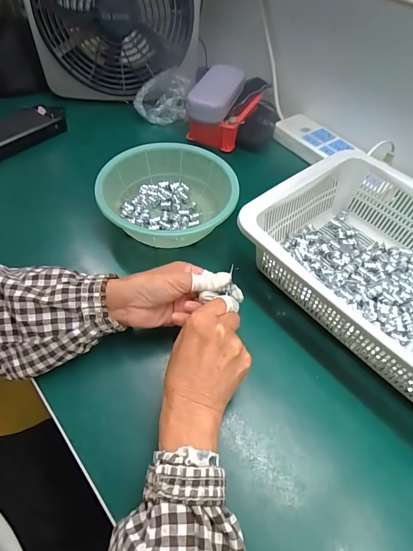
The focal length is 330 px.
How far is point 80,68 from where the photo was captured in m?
0.682

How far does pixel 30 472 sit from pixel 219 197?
0.457m

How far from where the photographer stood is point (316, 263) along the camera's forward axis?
44.4cm

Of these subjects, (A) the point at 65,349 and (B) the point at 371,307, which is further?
(B) the point at 371,307

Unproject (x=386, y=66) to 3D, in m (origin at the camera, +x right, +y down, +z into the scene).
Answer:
(0.318, -0.369, 0.592)

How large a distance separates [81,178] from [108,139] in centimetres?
11.7

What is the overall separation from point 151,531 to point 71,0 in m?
0.780

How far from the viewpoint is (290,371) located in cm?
36.9

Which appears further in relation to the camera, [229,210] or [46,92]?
[46,92]

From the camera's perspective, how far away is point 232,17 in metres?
0.775

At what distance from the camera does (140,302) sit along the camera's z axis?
0.330 metres

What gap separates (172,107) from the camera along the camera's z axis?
2.171 feet

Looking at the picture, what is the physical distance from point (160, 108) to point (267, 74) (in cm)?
48.6

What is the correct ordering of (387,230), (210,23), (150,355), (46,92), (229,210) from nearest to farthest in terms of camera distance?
(150,355) → (229,210) → (387,230) → (46,92) → (210,23)

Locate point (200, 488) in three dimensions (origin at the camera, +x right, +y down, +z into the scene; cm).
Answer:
(-0.4, 15.2, 24.0)

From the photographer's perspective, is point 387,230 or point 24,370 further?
point 387,230

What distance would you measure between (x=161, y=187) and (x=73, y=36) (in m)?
0.378

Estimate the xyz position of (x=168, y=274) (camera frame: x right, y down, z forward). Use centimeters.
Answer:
(-3.9, -0.1, 34.0)

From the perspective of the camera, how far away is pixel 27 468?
0.437 metres

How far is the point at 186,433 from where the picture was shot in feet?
0.864

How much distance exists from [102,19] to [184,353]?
24.95 inches

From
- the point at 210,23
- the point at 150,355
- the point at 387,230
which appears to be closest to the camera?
the point at 150,355

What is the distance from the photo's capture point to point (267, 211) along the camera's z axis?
0.401m
